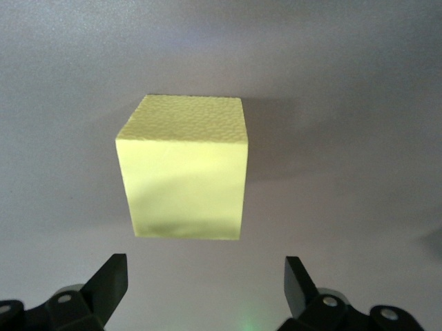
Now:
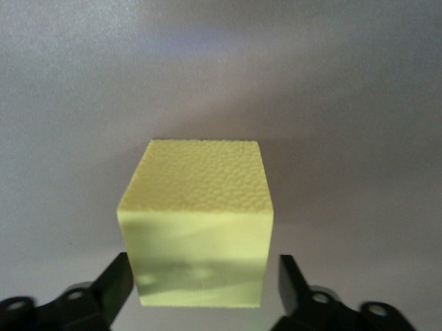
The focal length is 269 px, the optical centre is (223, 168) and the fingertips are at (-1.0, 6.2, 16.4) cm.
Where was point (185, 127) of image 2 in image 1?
[177, 84]
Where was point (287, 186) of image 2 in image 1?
[268, 142]
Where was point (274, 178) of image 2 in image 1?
[254, 134]
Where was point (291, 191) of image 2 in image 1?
[271, 146]
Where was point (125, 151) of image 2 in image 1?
[122, 106]
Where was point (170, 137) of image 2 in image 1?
[163, 93]
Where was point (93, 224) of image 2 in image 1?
[92, 176]
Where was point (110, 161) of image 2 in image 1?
[108, 115]
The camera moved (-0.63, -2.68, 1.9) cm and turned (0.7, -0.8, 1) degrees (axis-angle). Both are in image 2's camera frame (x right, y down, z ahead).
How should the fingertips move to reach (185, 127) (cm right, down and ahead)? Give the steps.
Same point in image 1: (177, 84)
Lens distortion: small
With the camera's turn undone = (177, 84) rotated by (-0.7, 0.8, -1) degrees = (180, 89)
Parallax in y = 89 - 127 = -38 px
Pixels from centre = 89 - 168 = -79 px
Depth = (focal length * move down - pixels from centre * move ahead) / parallax = (269 * (-2.68) - (-79) * 1.9) / (-38) = (-720.92 - (-150.1)) / (-38) = -570.82 / (-38) = 15.0 cm
Right of the camera = (x - centre x) * depth / focal length = (185 - 223) * 15.0 / 269 = -2.1 cm
Down from the camera = (y - centre y) * depth / focal length = (127 - 168) * 15.0 / 269 = -2.3 cm
From the fingertips = (right, down, depth) - fingertips = (-2.1, -2.3, 15.0) - (-1.0, 6.2, 16.4) = (-1.1, -8.5, -1.4) cm
Would the fingertips close on that exact spot? no
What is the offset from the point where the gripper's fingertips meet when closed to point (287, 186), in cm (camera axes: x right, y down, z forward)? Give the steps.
Same point in image 1: (268, 142)
Lens distortion: small
With the camera's turn undone = (268, 142) rotated by (-0.7, 0.8, -1) degrees = (271, 144)
Parallax in y = 144 - 186 = -42 px
Pixels from centre = 144 - 168 = -24 px
Depth = (focal length * move down - pixels from centre * move ahead) / parallax = (269 * (-2.68) - (-24) * 1.9) / (-42) = (-720.92 - (-45.6)) / (-42) = -675.32 / (-42) = 16.1 cm
Right of the camera = (x - centre x) * depth / focal length = (287 - 223) * 16.1 / 269 = 3.8 cm
Down from the camera = (y - centre y) * depth / focal length = (186 - 168) * 16.1 / 269 = 1.1 cm
From the fingertips = (right, down, depth) - fingertips = (3.8, 1.1, 16.1) - (-1.0, 6.2, 16.4) = (4.8, -5.1, -0.3) cm
Would the fingertips close on that exact spot? no
